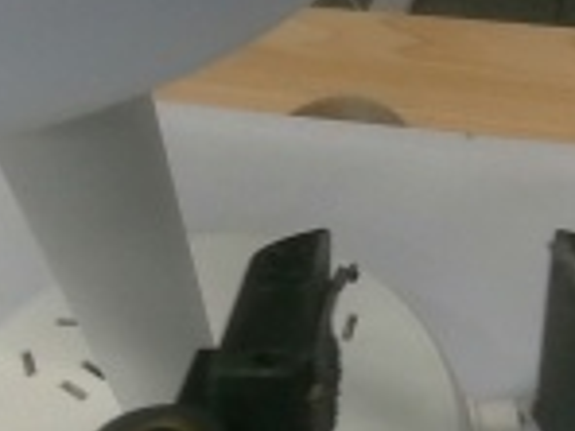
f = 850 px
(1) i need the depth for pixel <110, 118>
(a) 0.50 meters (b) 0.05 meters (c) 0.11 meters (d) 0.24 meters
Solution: (c) 0.11 meters
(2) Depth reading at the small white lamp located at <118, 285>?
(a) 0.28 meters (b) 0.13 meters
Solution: (b) 0.13 meters
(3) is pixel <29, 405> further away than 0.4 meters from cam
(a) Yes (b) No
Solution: (b) No
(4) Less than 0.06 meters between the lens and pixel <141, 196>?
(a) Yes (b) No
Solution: (b) No
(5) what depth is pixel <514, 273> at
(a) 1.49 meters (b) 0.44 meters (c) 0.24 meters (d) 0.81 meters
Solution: (c) 0.24 meters
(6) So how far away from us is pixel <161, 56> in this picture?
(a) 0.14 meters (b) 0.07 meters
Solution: (b) 0.07 meters
